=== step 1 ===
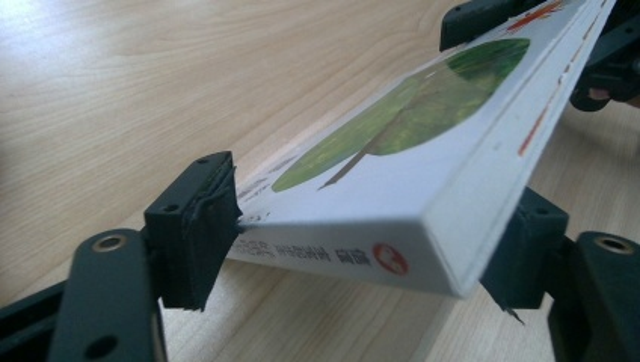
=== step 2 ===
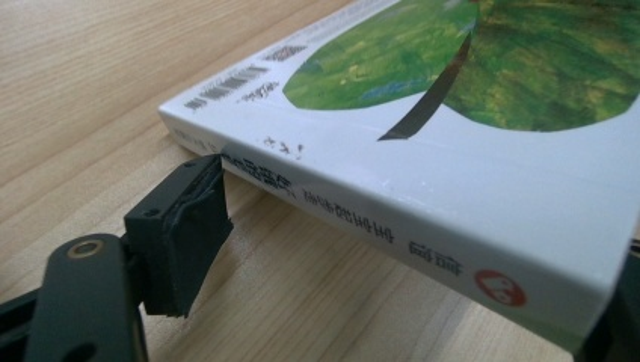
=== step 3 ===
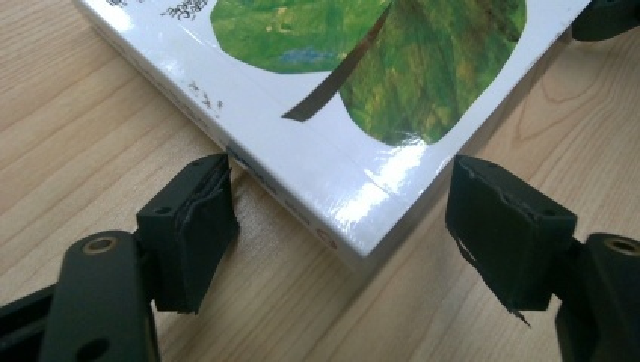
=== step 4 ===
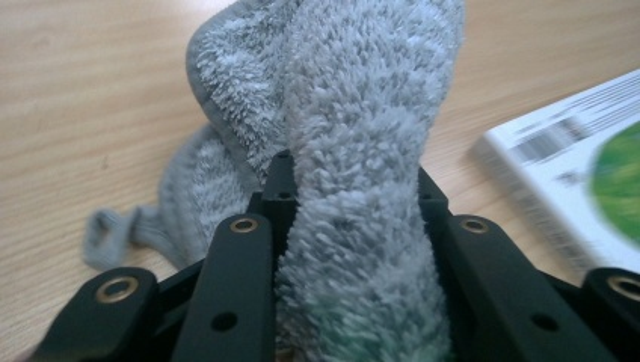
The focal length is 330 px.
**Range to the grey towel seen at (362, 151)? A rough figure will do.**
8 centimetres

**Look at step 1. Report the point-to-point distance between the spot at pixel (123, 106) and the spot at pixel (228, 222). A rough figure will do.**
14 centimetres

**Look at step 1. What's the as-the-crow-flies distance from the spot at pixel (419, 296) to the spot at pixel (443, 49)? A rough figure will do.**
14 centimetres

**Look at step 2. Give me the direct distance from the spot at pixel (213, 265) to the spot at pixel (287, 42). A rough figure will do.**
10 centimetres

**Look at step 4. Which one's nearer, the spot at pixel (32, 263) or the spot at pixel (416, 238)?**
The spot at pixel (416, 238)

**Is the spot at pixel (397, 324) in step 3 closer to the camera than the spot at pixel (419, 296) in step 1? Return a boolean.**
True

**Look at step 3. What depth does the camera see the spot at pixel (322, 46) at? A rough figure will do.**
9 centimetres

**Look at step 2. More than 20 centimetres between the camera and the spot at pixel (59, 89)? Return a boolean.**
False

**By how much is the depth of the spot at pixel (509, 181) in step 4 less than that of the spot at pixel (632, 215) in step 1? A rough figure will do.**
6 centimetres

